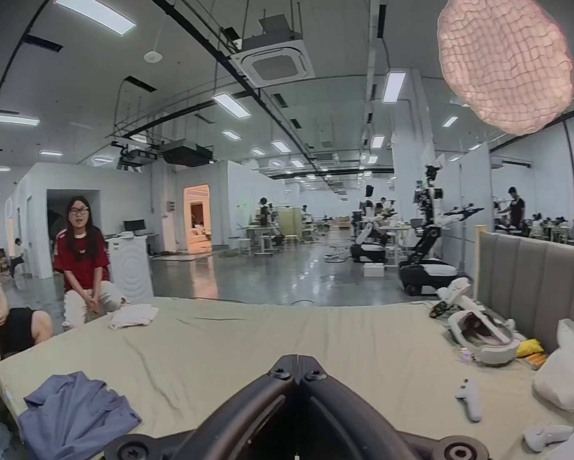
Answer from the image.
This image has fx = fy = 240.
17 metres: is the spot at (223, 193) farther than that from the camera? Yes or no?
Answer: no
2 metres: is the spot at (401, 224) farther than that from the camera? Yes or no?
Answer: yes
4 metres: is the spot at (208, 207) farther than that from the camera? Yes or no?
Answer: yes
